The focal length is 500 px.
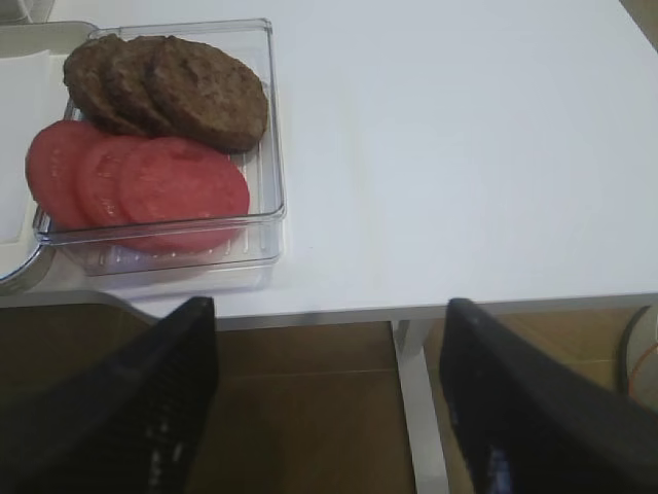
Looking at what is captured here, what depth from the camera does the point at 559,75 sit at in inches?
16.93

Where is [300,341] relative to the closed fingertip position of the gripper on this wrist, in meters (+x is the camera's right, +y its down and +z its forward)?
(-0.069, 0.209, 0.990)

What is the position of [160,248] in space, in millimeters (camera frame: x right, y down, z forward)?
(-102, 10, 299)

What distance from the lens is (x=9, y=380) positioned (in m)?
1.076

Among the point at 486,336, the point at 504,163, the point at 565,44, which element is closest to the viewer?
the point at 486,336

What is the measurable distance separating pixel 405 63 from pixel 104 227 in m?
0.287

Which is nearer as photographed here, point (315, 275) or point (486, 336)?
point (486, 336)

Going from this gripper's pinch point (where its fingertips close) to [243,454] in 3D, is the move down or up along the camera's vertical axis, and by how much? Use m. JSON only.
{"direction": "down", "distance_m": 0.400}

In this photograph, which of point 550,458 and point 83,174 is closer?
point 550,458

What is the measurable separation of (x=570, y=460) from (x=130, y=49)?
356mm

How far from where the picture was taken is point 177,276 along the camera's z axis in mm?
315

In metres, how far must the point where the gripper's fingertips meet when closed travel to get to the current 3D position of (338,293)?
0.192

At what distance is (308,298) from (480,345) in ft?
0.714

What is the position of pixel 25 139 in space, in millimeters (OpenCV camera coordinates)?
(-233, -70, 384)

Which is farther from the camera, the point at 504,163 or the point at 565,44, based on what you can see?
the point at 565,44

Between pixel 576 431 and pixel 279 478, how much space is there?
100.4 cm

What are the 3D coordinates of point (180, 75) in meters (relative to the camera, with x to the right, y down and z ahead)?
(-0.099, -0.102, 0.331)

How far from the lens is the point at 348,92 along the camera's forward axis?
418 mm

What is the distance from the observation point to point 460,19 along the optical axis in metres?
0.478

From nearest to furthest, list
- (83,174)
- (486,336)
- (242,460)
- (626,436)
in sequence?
(626,436)
(486,336)
(83,174)
(242,460)

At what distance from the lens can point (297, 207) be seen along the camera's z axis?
13.72 inches

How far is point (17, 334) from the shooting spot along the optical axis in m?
1.143

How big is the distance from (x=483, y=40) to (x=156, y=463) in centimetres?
46.2

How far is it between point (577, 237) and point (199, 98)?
0.872 feet

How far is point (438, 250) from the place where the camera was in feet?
1.078

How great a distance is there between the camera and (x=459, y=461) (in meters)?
0.932

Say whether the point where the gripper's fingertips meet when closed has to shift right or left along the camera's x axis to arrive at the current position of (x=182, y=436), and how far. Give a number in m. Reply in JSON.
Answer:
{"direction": "left", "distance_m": 0.029}
